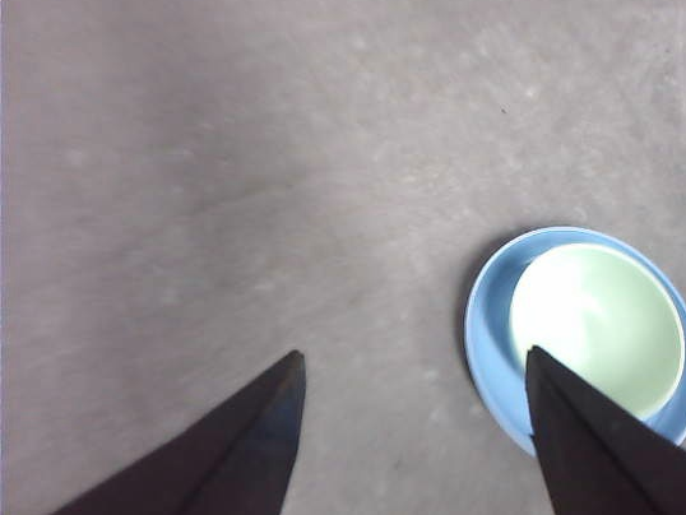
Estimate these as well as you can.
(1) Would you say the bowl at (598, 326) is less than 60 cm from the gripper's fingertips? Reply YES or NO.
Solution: YES
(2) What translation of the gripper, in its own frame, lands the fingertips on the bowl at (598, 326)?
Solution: 15.2 cm right / 18.1 cm down / 32.5 cm forward
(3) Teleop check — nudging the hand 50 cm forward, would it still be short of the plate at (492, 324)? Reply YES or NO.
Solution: NO
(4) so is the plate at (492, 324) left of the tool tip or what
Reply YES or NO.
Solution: NO
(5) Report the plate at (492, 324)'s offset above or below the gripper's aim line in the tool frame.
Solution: 16.9 cm down
